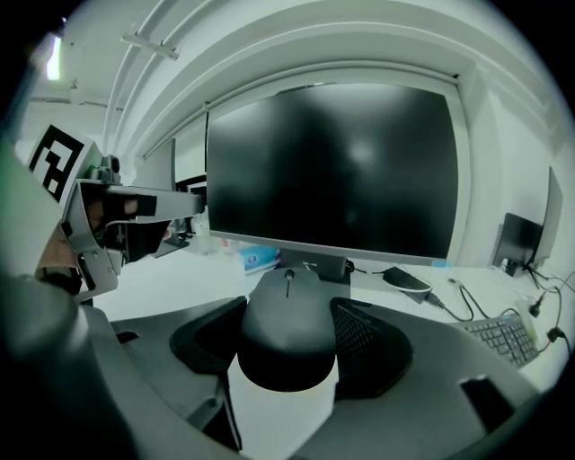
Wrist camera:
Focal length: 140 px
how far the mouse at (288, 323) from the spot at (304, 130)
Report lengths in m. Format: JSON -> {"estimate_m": 0.263}
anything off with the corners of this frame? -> Yes, the corners are dark from the wide fisheye lens.
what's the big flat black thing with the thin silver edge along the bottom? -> It's a computer monitor with a dark screen.
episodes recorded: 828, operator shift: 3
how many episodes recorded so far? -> 828 episodes
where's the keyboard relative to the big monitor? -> The keyboard is on the desk to the right of the big monitor.
